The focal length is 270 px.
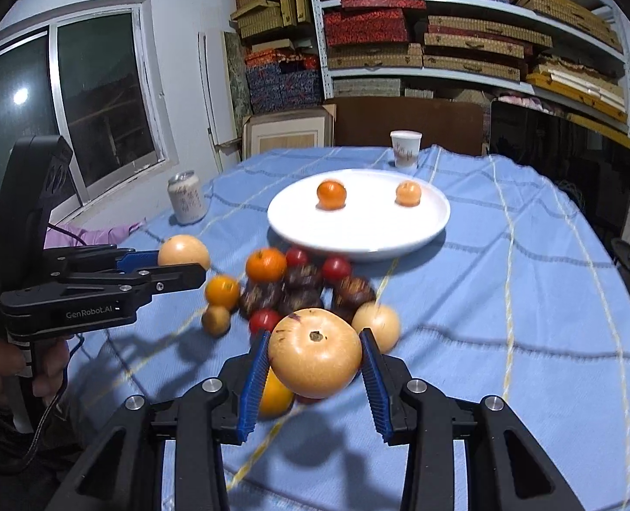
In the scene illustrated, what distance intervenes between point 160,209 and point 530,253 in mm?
1593

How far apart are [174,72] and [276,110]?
0.745 m

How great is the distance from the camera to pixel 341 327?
11.0cm

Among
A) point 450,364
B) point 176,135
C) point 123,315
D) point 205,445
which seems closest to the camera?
point 205,445

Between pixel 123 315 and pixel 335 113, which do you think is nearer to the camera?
pixel 123 315

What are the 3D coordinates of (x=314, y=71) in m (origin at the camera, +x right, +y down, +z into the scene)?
(-0.005, -1.139, 1.370)

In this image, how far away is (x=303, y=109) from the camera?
1452 mm

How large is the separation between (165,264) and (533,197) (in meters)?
0.620

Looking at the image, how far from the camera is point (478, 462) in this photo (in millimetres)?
46

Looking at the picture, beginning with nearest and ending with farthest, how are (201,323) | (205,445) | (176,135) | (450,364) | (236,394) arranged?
1. (205,445)
2. (236,394)
3. (450,364)
4. (201,323)
5. (176,135)

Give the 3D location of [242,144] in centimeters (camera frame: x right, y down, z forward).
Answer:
(-48.7, -75.6, 165.8)

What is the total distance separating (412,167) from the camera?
57.0 cm

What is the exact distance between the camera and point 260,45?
4.596ft

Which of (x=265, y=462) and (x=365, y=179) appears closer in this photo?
(x=265, y=462)

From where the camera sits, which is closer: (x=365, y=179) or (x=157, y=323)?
(x=157, y=323)

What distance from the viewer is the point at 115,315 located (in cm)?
10.6

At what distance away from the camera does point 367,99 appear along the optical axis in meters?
1.279

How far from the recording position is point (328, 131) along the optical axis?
1.403m

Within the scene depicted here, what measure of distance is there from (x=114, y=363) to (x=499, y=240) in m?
0.467

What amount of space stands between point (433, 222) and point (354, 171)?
193 millimetres

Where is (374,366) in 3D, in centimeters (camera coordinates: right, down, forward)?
(2.2, 4.0, 9.0)

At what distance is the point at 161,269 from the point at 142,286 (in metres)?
0.026

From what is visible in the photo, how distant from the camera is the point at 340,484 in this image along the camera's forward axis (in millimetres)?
118
